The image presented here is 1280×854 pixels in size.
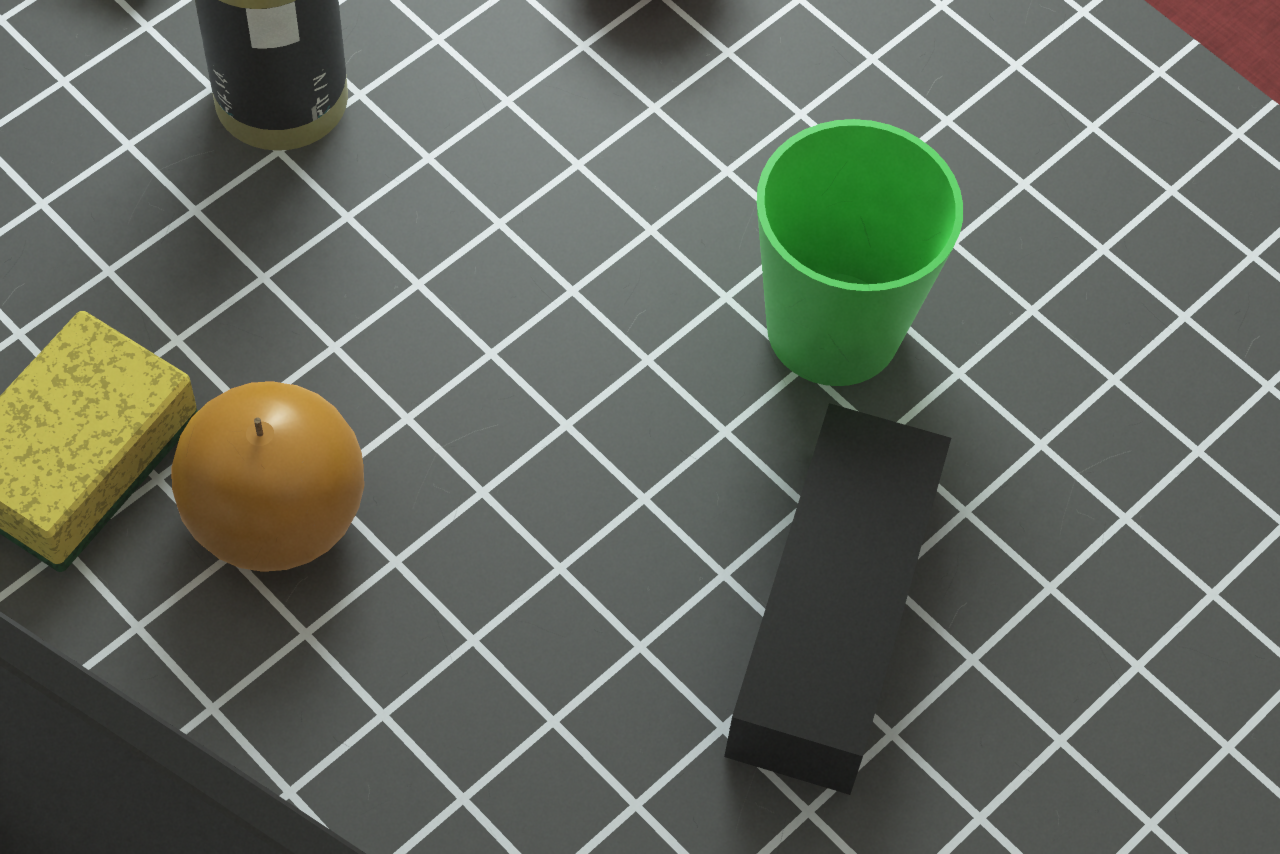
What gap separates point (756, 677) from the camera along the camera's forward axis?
89.5 centimetres

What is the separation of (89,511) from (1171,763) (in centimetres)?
43.1

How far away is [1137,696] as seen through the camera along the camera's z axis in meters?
0.941

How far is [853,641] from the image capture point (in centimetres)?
90.4

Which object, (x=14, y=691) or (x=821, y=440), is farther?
(x=821, y=440)

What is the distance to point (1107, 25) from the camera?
1.104m

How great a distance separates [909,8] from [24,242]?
0.409m

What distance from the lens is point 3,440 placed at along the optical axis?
938mm

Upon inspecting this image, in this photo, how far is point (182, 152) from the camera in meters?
1.048

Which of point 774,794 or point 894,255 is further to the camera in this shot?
point 894,255

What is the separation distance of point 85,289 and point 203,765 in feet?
2.060

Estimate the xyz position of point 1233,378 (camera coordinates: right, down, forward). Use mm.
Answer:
(250, -20, 1014)

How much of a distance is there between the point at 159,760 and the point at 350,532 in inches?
21.55

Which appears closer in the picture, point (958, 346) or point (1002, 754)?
point (1002, 754)

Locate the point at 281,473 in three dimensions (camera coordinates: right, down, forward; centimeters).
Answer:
(-13.4, 1.7, 90.0)

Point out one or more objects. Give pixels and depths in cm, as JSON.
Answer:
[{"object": "block", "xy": [837, 600], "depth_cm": 91.2}]

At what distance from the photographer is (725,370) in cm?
100.6

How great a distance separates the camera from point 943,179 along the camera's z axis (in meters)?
0.947
